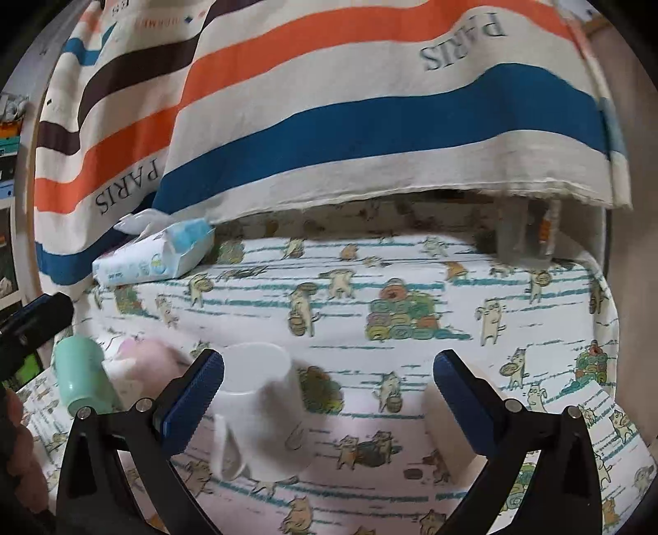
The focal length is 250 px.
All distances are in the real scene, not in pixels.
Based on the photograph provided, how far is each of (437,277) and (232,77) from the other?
1.103 feet

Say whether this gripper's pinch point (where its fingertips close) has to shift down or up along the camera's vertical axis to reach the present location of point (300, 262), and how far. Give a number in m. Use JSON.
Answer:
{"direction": "up", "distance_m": 0.054}

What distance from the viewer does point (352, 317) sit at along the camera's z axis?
0.799ft

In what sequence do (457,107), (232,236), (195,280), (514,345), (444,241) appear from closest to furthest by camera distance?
(457,107)
(514,345)
(195,280)
(444,241)
(232,236)

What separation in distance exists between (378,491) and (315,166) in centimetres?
31.9

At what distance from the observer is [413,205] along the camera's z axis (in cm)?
36.1

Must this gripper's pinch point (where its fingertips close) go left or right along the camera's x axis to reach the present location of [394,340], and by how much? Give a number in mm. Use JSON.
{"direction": "right", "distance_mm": 64}

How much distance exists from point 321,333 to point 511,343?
8.43 inches

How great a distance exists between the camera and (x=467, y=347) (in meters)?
0.23

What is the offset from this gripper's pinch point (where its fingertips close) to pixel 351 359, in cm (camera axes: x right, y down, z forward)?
(2.2, 4.9, 12.4)

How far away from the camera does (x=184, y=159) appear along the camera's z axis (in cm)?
27.5

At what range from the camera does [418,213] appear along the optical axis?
0.36 meters

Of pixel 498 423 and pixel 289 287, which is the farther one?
pixel 289 287

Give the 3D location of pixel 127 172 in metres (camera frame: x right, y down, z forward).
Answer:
(-0.311, -0.162, 0.270)

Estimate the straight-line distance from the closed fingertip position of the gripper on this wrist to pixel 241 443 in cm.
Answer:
11.1

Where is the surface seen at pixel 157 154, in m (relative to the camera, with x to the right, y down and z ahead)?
(-0.267, -0.190, 0.290)

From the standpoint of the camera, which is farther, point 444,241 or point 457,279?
point 444,241

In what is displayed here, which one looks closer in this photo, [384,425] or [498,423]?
[498,423]

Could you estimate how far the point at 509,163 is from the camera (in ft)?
0.51

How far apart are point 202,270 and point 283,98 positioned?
0.24 metres

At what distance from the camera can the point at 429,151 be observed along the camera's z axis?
228mm

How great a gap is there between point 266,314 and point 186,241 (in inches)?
6.16

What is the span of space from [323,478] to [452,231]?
1.101ft

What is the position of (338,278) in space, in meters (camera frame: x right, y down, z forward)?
(0.009, 0.001, 0.241)

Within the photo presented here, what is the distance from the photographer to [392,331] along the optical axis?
0.786 feet

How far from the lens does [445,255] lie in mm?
276

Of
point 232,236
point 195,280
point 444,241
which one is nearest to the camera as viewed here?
point 195,280
